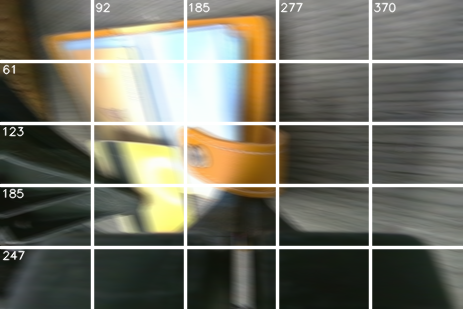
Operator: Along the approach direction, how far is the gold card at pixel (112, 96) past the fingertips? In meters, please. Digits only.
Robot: 0.049
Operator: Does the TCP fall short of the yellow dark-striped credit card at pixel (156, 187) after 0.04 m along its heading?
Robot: No.
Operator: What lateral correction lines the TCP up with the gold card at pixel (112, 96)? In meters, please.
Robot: left 0.079
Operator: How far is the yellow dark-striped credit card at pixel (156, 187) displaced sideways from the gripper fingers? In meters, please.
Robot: left 0.058
